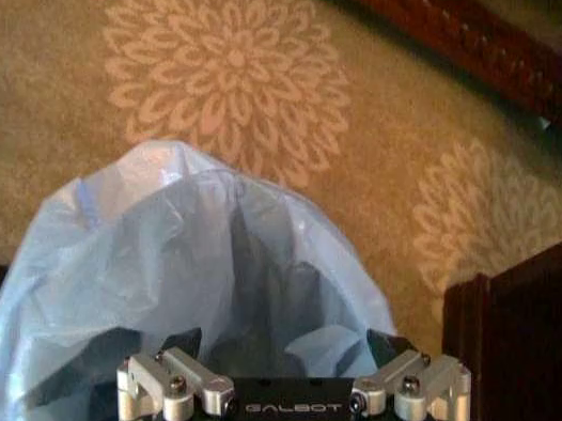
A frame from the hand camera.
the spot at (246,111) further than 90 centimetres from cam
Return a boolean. false
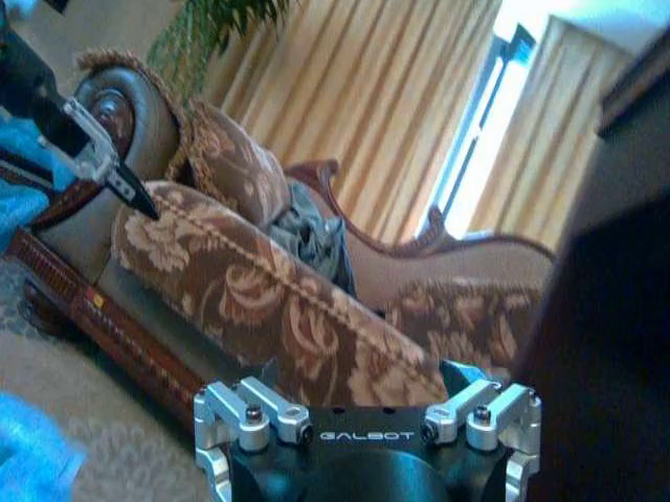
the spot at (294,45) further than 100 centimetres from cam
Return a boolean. true
